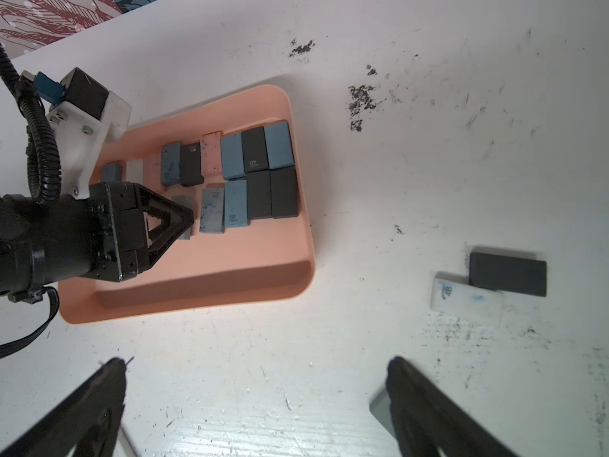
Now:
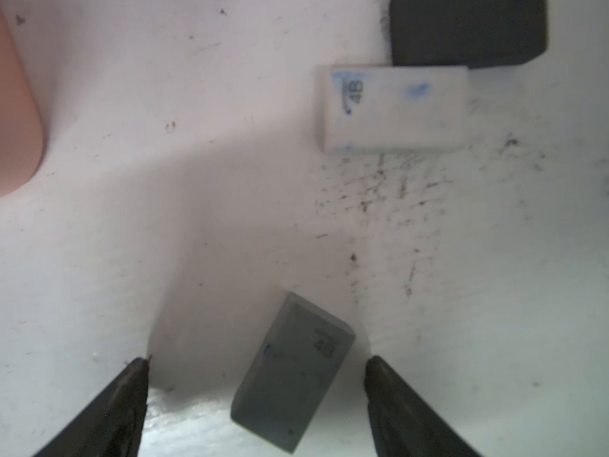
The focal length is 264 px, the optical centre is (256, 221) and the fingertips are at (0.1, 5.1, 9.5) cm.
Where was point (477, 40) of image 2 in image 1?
[510, 283]
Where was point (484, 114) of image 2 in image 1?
[515, 313]
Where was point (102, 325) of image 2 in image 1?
[316, 352]
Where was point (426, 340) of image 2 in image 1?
[474, 415]
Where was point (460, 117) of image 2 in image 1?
[498, 314]
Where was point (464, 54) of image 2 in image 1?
[504, 287]
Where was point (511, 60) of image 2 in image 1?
[529, 294]
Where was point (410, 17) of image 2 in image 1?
[477, 265]
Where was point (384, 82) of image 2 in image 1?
[462, 290]
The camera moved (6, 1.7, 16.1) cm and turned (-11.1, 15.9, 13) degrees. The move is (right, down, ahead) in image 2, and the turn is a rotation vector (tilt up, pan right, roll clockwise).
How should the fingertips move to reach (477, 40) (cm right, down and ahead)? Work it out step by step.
In image 1: (510, 283)
Lens distortion: small, but non-square pixels can throw off triangulation
Estimated depth ≈ 8.4 cm
Right of the camera ≈ 7.1 cm
Down from the camera ≈ -5.4 cm
Offset = (right, down, depth) − fingertips = (7.1, -5.4, 8.4) − (0.1, 5.1, 9.5) = (7.0, -10.5, -1.1) cm
Between the fingers? no
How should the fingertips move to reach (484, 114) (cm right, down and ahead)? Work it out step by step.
In image 1: (515, 313)
Lens distortion: small, but non-square pixels can throw off triangulation
Estimated depth ≈ 9.3 cm
Right of the camera ≈ 8.0 cm
Down from the camera ≈ -3.5 cm
Offset = (right, down, depth) − fingertips = (8.0, -3.5, 9.3) − (0.1, 5.1, 9.5) = (7.9, -8.6, -0.2) cm
Between the fingers? no
